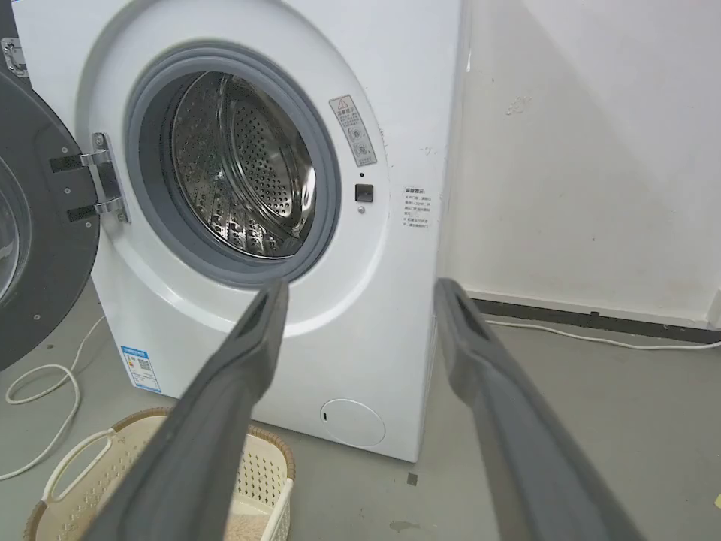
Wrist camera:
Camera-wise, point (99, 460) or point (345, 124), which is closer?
That's point (345, 124).

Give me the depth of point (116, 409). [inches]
About 29.3 inches.

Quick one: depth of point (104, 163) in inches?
It's roughly 21.0 inches from the lens.

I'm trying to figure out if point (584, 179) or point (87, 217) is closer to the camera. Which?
Point (87, 217), it seems.

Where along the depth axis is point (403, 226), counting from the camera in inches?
It's about 17.1 inches away.

